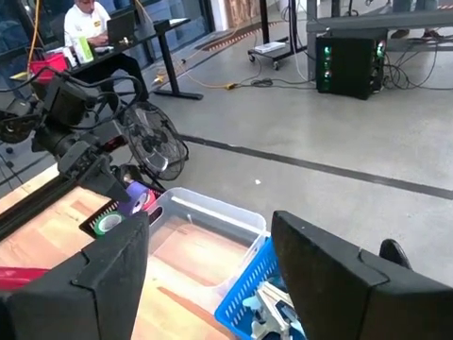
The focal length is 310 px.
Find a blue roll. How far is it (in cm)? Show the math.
Location: (137, 190)
Endpoints: (124, 215), (142, 185)
Size in pixels = sqrt((142 - 124)^2 + (215 - 185)^2) = 35 px
Real size: about 6.7 cm
Depth = focal length * real size / size in pixels = 310 * 6.7 / 35 = 59.3 cm
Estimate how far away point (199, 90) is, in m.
3.655
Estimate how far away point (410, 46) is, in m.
2.569
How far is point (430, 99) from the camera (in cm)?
233.7
